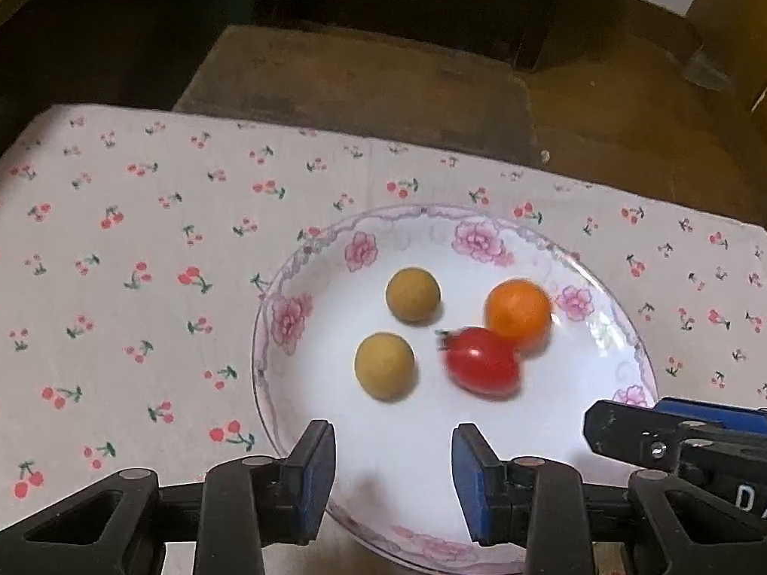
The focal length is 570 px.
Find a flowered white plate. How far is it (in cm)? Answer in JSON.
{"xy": [392, 493], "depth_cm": 22.8}
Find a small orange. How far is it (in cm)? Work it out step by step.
Position in the image: (518, 305)
Endpoints: (490, 291), (547, 331)
Apparent span = √((547 − 490)² + (331 − 291)²) = 70 px
Real span ≈ 3.4 cm
Depth = focal length × real span ÷ apparent span = 570 × 3.4 ÷ 70 = 27.7 cm
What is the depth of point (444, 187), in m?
0.351
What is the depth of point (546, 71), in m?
1.061
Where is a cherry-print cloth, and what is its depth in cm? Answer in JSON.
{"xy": [74, 336], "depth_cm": 24.2}
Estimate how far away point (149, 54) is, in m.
0.555
